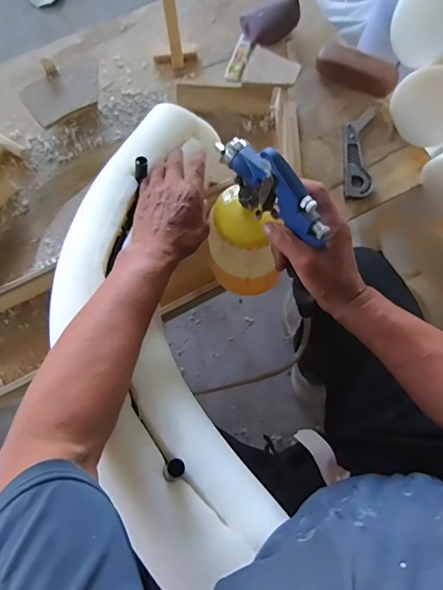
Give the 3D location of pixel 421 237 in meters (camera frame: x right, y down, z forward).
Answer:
(0.400, -0.116, 0.856)

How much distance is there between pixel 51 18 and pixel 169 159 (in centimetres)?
114.4

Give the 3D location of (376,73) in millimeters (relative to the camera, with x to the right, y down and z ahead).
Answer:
(286, -410, 770)

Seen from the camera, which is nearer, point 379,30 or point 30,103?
point 30,103

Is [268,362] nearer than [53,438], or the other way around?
[53,438]

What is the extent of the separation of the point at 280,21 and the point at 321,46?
0.306 feet

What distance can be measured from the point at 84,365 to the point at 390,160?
26.20 inches

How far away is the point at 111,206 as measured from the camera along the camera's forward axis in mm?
509

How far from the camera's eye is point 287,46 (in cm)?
82.3

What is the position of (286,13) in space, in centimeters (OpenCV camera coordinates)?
(12.5, -54.6, 79.1)

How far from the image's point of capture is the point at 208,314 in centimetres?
109.5

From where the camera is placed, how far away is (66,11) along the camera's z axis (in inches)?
50.60

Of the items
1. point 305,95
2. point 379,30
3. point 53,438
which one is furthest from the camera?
point 379,30

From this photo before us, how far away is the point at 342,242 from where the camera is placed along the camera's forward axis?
43.6 cm

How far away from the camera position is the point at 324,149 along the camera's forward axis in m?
0.777

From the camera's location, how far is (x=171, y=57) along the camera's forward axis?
78.5 cm

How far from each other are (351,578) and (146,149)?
52.5 cm

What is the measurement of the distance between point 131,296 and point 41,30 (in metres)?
1.324

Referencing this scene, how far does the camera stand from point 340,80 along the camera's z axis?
0.804 meters

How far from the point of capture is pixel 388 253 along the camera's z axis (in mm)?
1002

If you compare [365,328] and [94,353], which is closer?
[94,353]

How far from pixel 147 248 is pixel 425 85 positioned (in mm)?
567

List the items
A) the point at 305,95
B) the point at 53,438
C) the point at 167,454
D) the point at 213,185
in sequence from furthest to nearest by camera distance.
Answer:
1. the point at 305,95
2. the point at 213,185
3. the point at 167,454
4. the point at 53,438
